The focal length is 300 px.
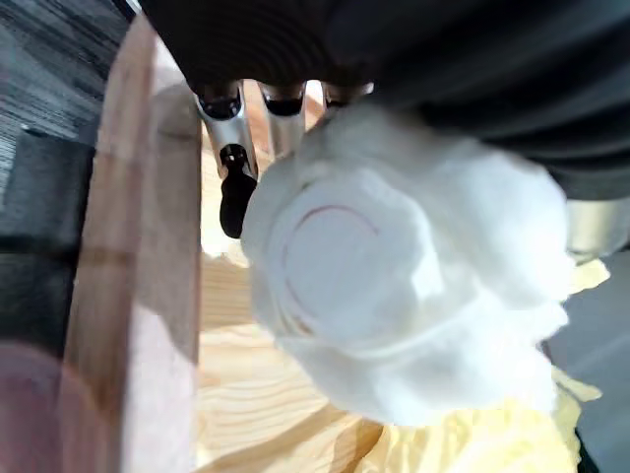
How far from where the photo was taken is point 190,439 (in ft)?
0.301

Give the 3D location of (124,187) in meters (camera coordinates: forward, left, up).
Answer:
(0.100, 0.066, 0.019)

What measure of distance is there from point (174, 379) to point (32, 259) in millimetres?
71

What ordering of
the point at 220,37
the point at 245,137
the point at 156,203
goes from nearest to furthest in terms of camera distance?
1. the point at 220,37
2. the point at 156,203
3. the point at 245,137

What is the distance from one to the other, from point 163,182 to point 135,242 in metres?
0.022

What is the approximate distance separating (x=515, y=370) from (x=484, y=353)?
12 mm

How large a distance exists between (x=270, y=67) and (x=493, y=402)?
9.8cm

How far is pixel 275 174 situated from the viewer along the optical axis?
84 mm

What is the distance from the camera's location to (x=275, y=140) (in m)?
0.126

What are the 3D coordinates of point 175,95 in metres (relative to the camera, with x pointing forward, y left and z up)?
(0.108, 0.054, 0.055)

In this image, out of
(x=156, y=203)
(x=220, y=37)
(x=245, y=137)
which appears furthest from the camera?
(x=245, y=137)

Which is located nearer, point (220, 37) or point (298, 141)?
point (220, 37)

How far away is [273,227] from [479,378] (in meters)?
0.062

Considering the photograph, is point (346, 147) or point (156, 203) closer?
point (346, 147)

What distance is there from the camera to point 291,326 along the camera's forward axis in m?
0.081

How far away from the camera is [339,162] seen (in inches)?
2.74

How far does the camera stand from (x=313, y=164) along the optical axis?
0.241ft

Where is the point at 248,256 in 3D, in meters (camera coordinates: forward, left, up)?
(0.090, 0.023, -0.003)

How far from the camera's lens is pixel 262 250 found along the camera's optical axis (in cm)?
8.5

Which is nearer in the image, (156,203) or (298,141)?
(156,203)

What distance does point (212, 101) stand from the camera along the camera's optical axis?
0.103 metres

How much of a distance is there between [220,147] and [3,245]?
0.082 m

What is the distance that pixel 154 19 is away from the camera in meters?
0.065
